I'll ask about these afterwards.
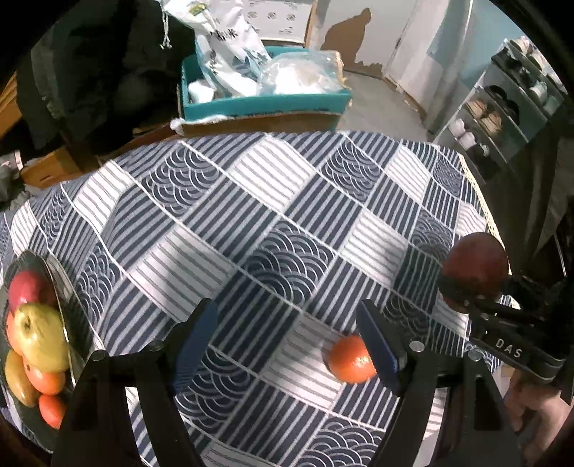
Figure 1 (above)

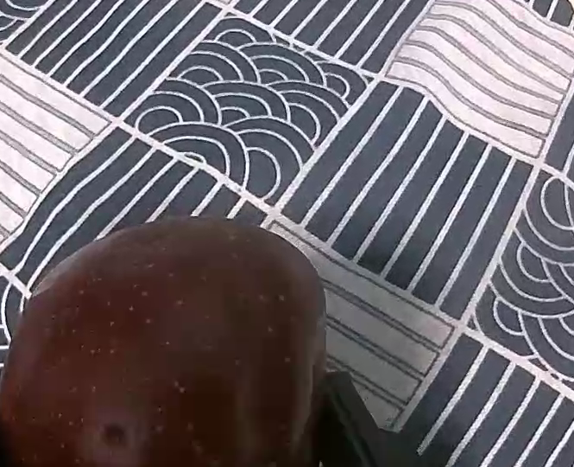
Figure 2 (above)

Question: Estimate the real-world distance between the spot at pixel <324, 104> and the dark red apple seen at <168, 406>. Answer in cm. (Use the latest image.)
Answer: 15.0 centimetres

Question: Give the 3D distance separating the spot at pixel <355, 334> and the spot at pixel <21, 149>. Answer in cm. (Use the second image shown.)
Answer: 14.6 centimetres

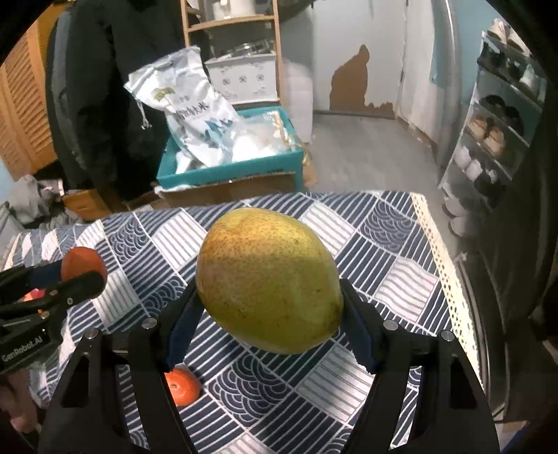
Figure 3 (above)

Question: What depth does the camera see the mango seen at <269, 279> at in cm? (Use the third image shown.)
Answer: 8.7 centimetres

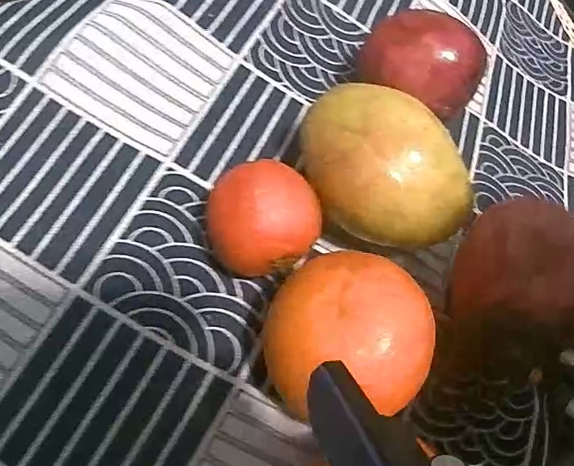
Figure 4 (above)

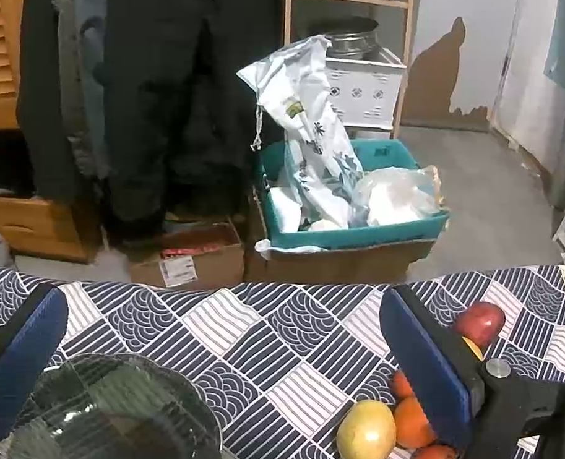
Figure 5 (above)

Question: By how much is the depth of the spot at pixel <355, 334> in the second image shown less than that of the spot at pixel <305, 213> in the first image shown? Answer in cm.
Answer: 7.3 centimetres

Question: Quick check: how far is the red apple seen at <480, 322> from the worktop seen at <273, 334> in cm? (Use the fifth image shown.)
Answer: 27.1 centimetres

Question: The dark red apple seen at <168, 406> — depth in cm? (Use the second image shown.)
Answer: 7.5 centimetres

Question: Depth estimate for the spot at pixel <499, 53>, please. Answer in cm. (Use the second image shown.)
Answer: 20.5 centimetres

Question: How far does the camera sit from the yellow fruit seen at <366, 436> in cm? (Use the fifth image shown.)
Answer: 33.7 centimetres

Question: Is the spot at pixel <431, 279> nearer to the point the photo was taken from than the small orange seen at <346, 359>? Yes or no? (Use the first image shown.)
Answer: No

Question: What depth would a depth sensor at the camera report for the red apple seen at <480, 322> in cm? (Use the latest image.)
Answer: 44.2 centimetres

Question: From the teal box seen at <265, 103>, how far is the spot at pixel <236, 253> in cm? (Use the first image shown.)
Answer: 30.5 centimetres

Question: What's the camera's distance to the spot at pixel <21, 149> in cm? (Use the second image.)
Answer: 19.2 centimetres

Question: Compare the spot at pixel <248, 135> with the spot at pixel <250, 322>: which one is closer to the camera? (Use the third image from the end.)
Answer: The spot at pixel <250, 322>

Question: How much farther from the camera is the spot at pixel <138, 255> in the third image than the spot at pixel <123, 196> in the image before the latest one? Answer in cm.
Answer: 9.6 centimetres

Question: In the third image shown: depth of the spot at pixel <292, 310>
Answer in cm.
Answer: 8.6 centimetres

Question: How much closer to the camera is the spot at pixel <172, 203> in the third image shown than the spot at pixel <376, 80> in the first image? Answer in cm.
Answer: 76.2 centimetres

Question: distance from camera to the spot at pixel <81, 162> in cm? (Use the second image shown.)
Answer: 19.0 centimetres

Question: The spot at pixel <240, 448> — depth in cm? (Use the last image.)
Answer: 34.4 centimetres

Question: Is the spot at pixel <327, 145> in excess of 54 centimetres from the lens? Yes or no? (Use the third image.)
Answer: Yes

